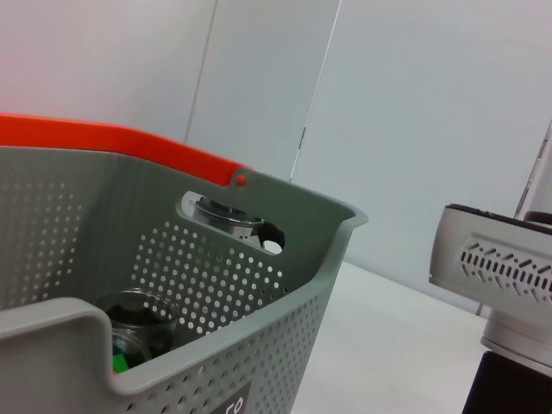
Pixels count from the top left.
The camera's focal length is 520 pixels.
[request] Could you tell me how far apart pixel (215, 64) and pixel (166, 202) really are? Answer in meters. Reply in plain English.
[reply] A straight line from pixel (215, 64) to pixel (166, 202) would be 0.237 m long.
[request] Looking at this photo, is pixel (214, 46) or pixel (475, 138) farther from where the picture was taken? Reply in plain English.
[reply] Of pixel (214, 46) and pixel (475, 138), the more distant from the viewpoint is pixel (475, 138).
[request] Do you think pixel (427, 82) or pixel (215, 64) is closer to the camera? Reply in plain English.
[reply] For pixel (427, 82) versus pixel (215, 64), closer to the camera is pixel (215, 64).
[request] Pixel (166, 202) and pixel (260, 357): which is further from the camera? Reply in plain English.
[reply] Of pixel (166, 202) and pixel (260, 357), the camera is farther from pixel (166, 202).
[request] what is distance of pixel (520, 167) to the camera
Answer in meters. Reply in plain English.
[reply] The z-distance from the camera to pixel (520, 167) is 0.811 m.
